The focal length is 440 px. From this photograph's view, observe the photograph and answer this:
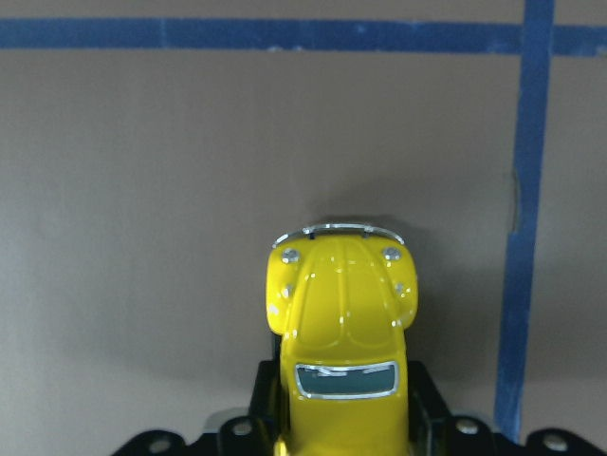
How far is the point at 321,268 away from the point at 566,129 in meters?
0.096

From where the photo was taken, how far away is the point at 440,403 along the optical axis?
12.7 cm

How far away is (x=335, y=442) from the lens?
0.122 meters

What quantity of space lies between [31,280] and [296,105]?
0.366 feet

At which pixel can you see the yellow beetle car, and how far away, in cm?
(340, 333), 12.7 cm

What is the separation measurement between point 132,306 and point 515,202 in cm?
13.9

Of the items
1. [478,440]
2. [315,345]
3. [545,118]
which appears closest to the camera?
[478,440]

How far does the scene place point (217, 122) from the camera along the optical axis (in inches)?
5.83

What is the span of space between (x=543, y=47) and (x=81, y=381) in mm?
199

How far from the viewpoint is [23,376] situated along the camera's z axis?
0.527 ft

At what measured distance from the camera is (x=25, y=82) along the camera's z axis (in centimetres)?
14.6

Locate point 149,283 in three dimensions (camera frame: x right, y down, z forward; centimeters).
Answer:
(-5.5, 1.9, 15.6)

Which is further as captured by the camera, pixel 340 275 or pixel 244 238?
pixel 244 238

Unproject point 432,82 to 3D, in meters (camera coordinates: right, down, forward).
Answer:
(0.042, -0.049, 0.146)

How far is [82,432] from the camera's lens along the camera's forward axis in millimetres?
164

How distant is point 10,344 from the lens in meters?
0.159

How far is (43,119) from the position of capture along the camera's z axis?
14.8cm

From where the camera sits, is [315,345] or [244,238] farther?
[244,238]
